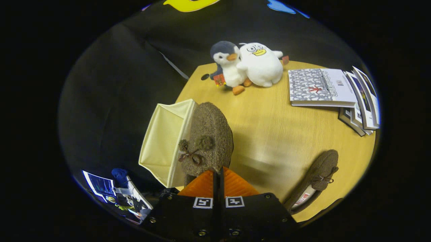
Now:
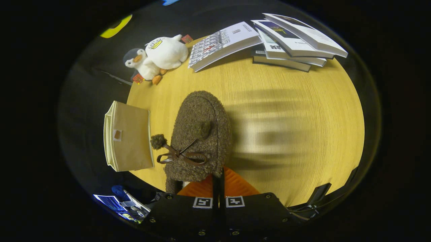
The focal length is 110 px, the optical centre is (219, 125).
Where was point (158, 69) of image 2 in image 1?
[245, 79]
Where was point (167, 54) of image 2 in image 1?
[270, 70]
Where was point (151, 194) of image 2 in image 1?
[154, 187]
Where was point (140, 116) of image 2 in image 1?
hidden
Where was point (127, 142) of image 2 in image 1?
hidden
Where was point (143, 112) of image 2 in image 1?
hidden
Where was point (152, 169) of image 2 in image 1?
hidden
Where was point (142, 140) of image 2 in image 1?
hidden
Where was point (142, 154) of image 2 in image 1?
hidden
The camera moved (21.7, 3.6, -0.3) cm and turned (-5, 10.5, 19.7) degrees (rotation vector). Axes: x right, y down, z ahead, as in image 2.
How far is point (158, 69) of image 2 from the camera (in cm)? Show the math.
Same point in image 1: (245, 79)
Lens distortion: too large to triangulate
Depth ≈ 36.5 cm
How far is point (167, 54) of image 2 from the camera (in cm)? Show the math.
Same point in image 1: (270, 70)
Lens distortion: too large to triangulate
Depth ≈ 28.7 cm
